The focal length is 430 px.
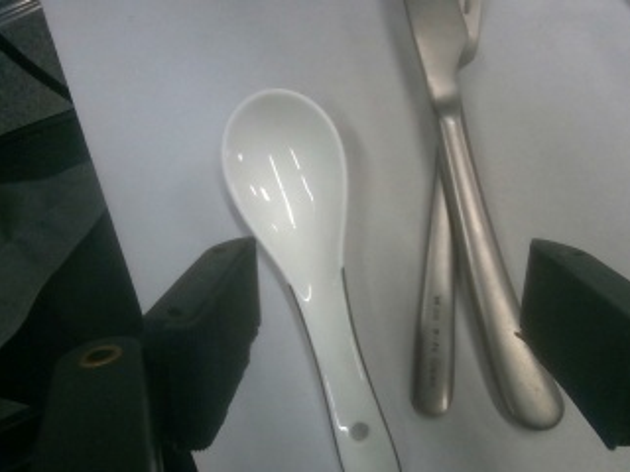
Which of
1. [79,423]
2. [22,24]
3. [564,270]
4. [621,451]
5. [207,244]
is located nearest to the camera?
[79,423]

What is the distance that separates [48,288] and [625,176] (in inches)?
10.37

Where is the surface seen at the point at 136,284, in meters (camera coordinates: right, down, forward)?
(-0.065, 0.018, 0.162)

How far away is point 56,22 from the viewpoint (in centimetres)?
20.4

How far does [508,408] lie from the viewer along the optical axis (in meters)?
0.130

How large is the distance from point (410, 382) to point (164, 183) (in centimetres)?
11.8

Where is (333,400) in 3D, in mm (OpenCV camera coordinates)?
(6, 50, 130)

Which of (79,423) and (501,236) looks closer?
(79,423)

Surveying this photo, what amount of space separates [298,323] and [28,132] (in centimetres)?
28.2

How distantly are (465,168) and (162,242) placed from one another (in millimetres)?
115

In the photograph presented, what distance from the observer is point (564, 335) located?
7.9cm

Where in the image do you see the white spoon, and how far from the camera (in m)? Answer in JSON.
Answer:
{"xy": [300, 236], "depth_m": 0.148}

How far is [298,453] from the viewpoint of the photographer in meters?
0.138

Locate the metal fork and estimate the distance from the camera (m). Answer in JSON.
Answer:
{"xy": [471, 197], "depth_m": 0.147}

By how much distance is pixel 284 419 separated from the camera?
0.463 ft

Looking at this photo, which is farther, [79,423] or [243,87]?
[243,87]

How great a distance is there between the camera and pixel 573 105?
15.9cm

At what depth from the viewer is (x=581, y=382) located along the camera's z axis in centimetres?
7.4

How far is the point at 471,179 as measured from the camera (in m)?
0.148
